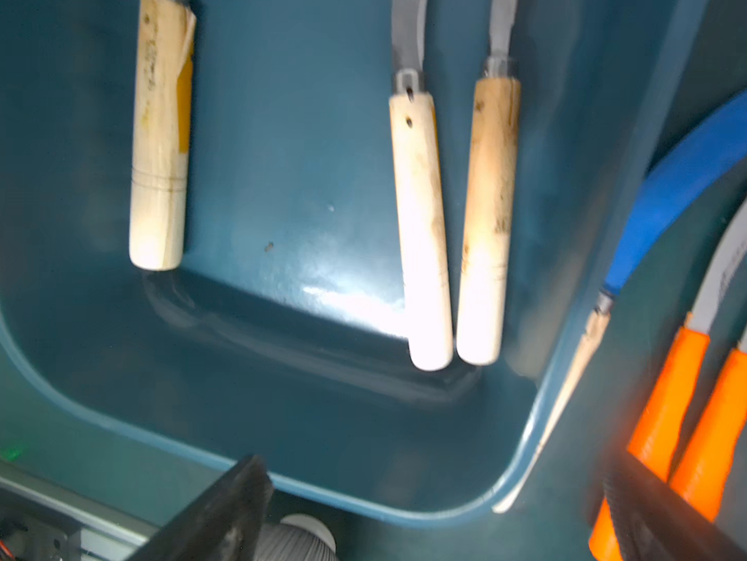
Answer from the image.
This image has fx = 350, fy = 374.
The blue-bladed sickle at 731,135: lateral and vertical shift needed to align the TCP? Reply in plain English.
Centering the claw on the blue-bladed sickle at 731,135 means moving it 13.7 centimeters right and 7.2 centimeters up.

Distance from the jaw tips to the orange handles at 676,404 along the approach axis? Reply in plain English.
Along where the gripper points, the separation between its tips and the orange handles at 676,404 is 7.5 centimeters.

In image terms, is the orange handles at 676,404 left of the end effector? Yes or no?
no

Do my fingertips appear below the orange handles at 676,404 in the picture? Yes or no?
Yes.

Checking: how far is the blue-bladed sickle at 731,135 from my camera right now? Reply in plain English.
The blue-bladed sickle at 731,135 appears at a camera distance of 15.8 centimeters.

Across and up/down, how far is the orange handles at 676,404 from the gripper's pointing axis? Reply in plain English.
The in-plane displacement from the gripper axis to the orange handles at 676,404 amounts to 13.0 centimeters right and 4.8 centimeters down.

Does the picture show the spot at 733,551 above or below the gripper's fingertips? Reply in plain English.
The spot at 733,551 appears below the gripper's fingertips in the picture.

